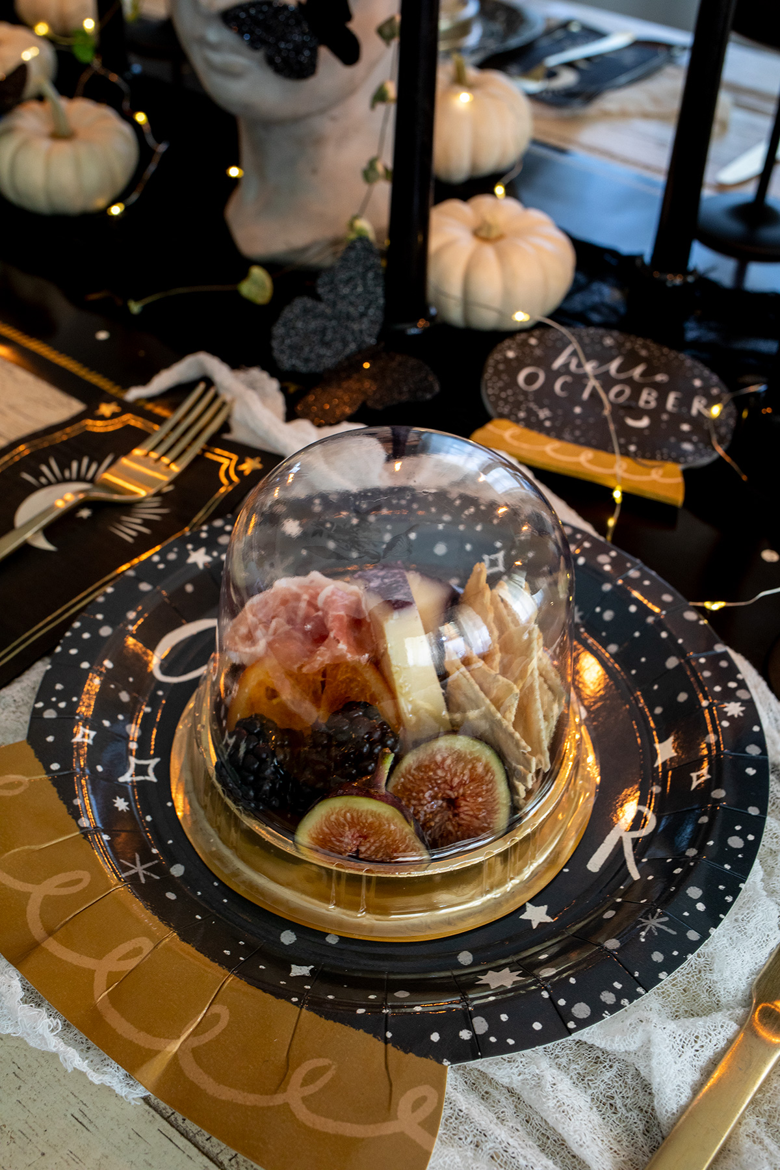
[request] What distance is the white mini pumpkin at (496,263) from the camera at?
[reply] 72.3 cm.
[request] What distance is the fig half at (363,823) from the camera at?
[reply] 44.8 cm.
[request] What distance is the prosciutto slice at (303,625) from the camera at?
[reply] 47.3 cm.
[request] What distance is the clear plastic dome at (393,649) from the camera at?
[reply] 45.6 cm.
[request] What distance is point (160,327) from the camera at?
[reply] 74.7 cm.
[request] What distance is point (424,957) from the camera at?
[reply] 43.5 cm.
